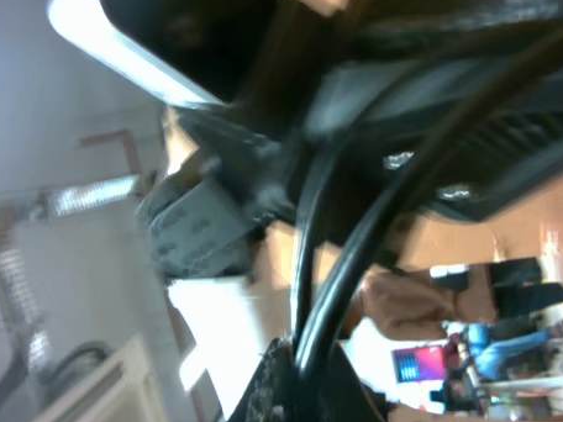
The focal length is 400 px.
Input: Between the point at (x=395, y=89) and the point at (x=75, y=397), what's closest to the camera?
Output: The point at (x=395, y=89) is closest.
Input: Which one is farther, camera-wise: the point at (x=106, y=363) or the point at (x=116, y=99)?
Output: The point at (x=116, y=99) is further away.
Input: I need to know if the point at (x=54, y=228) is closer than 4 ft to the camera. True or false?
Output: false
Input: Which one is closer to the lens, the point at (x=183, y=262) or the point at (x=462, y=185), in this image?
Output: The point at (x=462, y=185), by the look of it.
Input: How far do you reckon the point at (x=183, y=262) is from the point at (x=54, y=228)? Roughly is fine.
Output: I'd say 10 ft.
